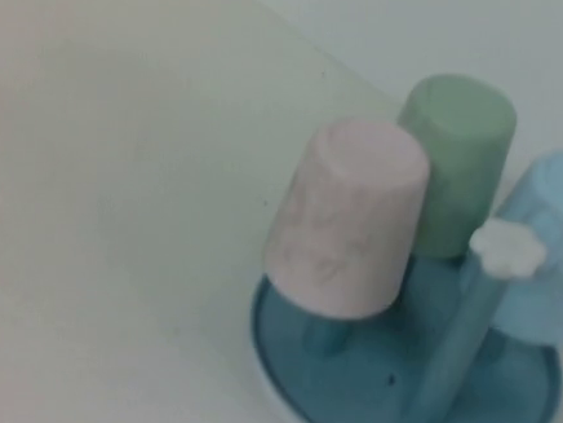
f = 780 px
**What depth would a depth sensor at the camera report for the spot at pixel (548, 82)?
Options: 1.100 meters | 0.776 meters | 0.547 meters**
0.547 meters

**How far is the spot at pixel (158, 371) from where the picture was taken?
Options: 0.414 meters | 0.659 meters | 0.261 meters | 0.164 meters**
0.414 meters

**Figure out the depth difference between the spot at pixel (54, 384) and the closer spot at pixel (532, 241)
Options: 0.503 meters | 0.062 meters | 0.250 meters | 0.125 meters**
0.062 meters

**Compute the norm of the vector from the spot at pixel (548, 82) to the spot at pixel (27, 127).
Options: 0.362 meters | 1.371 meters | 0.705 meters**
0.362 meters

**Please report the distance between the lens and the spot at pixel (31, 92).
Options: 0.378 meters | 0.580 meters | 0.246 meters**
0.580 meters

